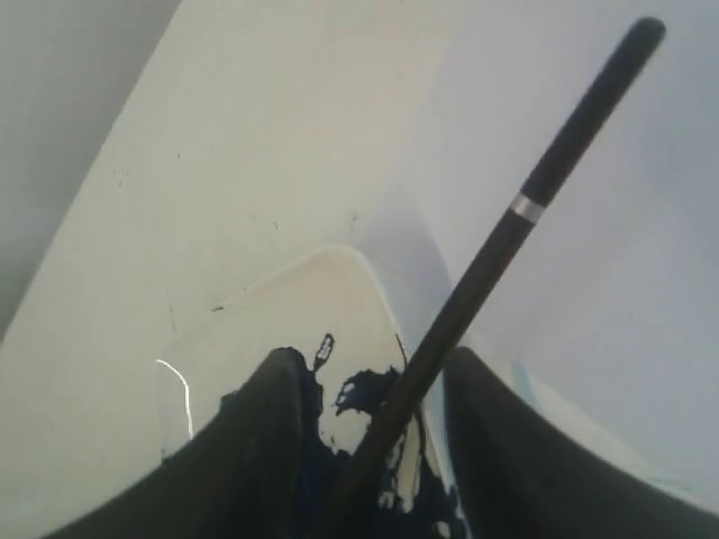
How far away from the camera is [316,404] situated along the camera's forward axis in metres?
0.279

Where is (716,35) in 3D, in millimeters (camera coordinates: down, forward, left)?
(-65, 172, -111)

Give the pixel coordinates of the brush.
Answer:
(494,259)

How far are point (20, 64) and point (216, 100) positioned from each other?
319mm

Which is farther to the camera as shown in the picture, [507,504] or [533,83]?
[533,83]

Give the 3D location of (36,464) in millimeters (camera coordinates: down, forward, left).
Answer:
(259, 662, 381)

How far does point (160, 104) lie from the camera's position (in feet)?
1.680

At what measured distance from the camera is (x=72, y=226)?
673 mm

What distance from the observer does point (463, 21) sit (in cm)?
25.0

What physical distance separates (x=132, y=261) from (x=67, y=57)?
10.33 inches

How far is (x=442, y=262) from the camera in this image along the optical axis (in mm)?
238

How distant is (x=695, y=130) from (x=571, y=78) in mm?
50

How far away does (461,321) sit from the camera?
0.644 feet

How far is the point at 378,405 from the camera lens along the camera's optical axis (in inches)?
9.74

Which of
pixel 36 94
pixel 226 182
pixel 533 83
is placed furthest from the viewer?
pixel 36 94

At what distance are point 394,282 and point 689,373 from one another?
12.5 centimetres

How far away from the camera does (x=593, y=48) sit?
201 mm

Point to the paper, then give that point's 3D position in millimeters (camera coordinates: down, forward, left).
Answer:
(629, 281), at (11, 179, -87)

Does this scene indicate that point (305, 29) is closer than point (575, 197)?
No
